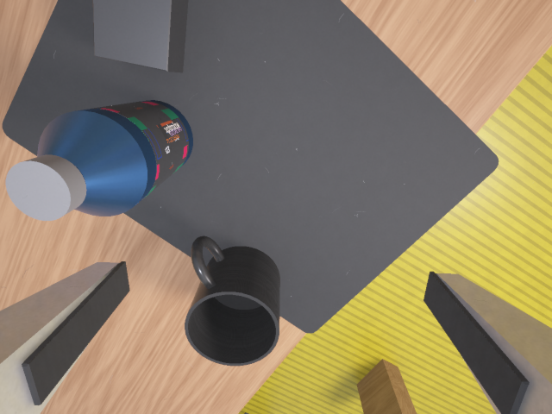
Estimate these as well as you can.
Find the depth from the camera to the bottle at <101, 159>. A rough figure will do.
7in or so.
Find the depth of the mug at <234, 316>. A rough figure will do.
14in or so.
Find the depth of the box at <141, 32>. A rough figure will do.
9in or so.
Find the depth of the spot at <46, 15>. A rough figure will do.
10in or so.
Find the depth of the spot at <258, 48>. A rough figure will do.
10in or so.
